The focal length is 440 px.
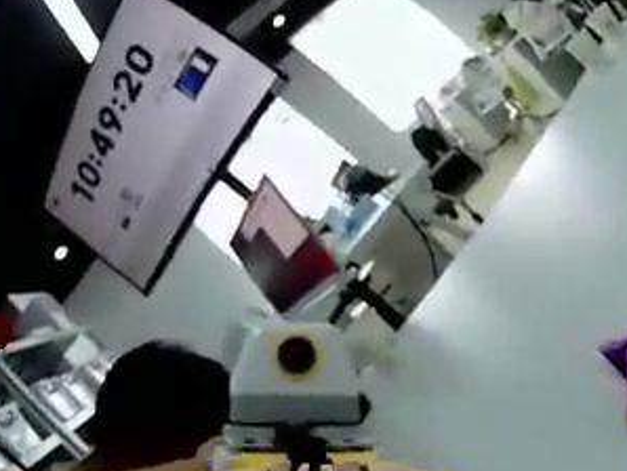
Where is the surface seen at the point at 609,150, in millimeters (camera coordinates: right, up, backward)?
(400, 121, -501)

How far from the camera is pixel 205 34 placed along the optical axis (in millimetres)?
687

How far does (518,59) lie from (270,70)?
3464 mm

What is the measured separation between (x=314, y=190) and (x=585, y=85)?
396.2cm

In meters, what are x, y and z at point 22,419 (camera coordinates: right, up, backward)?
(-1.374, -0.843, -1.626)

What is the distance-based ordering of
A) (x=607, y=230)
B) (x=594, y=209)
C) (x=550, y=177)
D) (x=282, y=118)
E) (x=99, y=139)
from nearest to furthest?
(x=607, y=230)
(x=594, y=209)
(x=550, y=177)
(x=99, y=139)
(x=282, y=118)

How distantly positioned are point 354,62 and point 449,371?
4823mm

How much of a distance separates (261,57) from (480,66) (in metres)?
4.00

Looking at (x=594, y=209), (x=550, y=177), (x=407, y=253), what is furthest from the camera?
(x=407, y=253)

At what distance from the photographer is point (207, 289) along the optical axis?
4.20m

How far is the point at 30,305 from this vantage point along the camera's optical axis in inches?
113.29

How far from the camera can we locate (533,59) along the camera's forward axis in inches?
127.70

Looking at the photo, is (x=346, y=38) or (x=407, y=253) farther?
(x=346, y=38)

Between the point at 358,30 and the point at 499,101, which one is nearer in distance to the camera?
the point at 499,101

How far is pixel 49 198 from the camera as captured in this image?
93.9 centimetres

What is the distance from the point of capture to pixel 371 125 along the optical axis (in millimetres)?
4743

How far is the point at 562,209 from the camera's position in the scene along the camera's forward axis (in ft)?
1.69

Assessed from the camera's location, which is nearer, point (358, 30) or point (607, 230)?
point (607, 230)

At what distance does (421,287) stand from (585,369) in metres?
2.41

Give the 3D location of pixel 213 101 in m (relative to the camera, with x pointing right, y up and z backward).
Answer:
(-0.174, 0.235, -0.742)

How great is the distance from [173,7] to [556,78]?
3.57m

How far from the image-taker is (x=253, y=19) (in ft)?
13.55

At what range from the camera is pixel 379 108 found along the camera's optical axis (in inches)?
186.60
